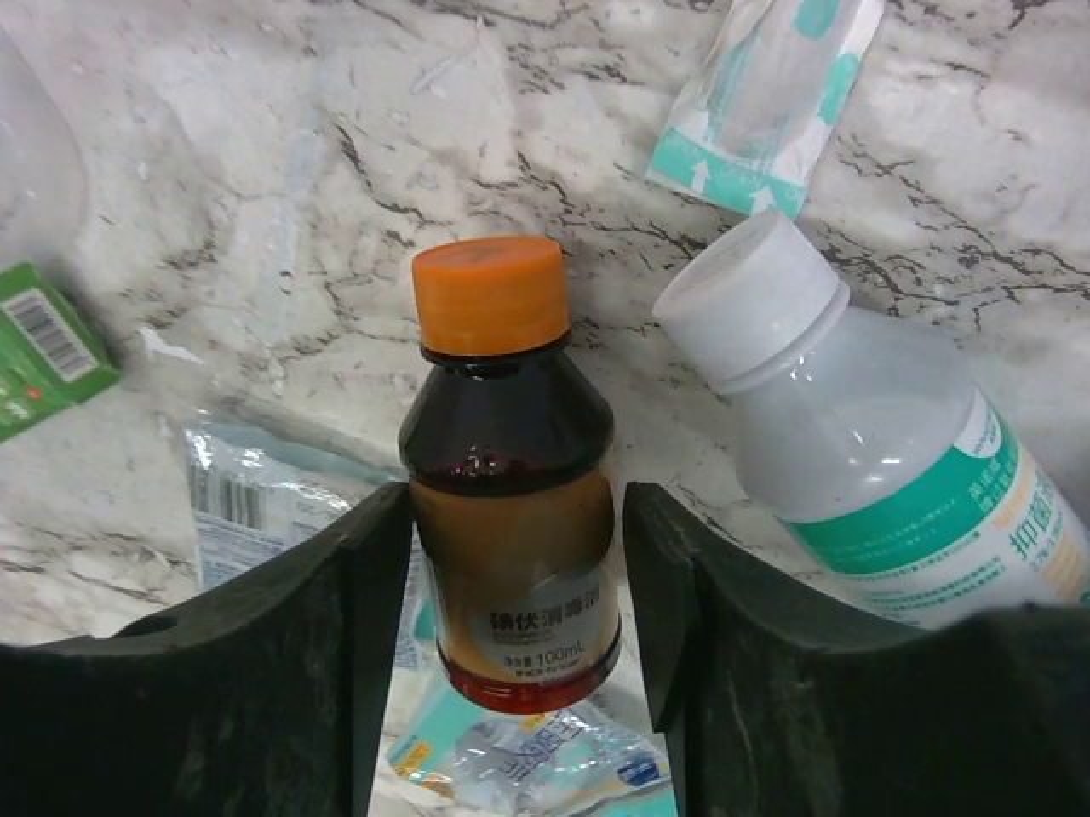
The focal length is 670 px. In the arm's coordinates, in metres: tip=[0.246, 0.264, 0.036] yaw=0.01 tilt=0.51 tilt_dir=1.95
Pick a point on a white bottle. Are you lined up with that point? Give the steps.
White bottle: pixel (876, 450)
Where the gripper would land: (517, 493)
Gap right in the picture ≈ 0.064 m
Gap up in the picture ≈ 0.027 m
Picture right, in the arm's axes = (cos(yaw), sin(yaw)) = (cos(0.01), sin(0.01)) = (1.000, 0.010)
Picture up, in the arm's axes = (-sin(yaw), cos(yaw)) = (-0.010, 1.000)
Move = gap right * picture right + gap up * picture up = 0.064 * (1.000, 0.010) + 0.027 * (-0.010, 1.000) = (0.064, 0.028) m
Target = tip + move = (0.246, 0.264) + (0.064, 0.028) = (0.310, 0.292) m
Distance to move = sqrt(0.064^2 + 0.028^2) = 0.070 m
Lined up (within 0.02 m)? 0.070 >= 0.02, so no
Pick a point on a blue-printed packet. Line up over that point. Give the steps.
Blue-printed packet: pixel (751, 119)
Where the gripper would land: (517, 493)
Gap right in the picture ≈ 0.043 m
Gap up in the picture ≈ 0.077 m
Picture right, in the arm's axes = (cos(yaw), sin(yaw)) = (cos(0.01), sin(0.01)) = (1.000, 0.010)
Picture up, in the arm's axes = (-sin(yaw), cos(yaw)) = (-0.010, 1.000)
Move = gap right * picture right + gap up * picture up = 0.043 * (1.000, 0.010) + 0.077 * (-0.010, 1.000) = (0.042, 0.077) m
Target = tip + move = (0.246, 0.264) + (0.042, 0.077) = (0.288, 0.341) m
Distance to move = sqrt(0.042^2 + 0.077^2) = 0.088 m
Lined up before moving (within 0.02 m)? 0.088 >= 0.02, so no
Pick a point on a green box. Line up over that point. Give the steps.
Green box: pixel (55, 366)
Where the gripper would land: (517, 493)
Gap right in the picture ≈ -0.116 m
Gap up in the picture ≈ 0.021 m
Picture right, in the arm's axes = (cos(yaw), sin(yaw)) = (cos(0.01), sin(0.01)) = (1.000, 0.010)
Picture up, in the arm's axes = (-sin(yaw), cos(yaw)) = (-0.010, 1.000)
Move = gap right * picture right + gap up * picture up = -0.116 * (1.000, 0.010) + 0.021 * (-0.010, 1.000) = (-0.116, 0.020) m
Target = tip + move = (0.246, 0.264) + (-0.116, 0.020) = (0.130, 0.284) m
Distance to move = sqrt((-0.116)^2 + 0.020^2) = 0.118 m
Lined up before moving (within 0.02 m)? 0.118 >= 0.02, so no
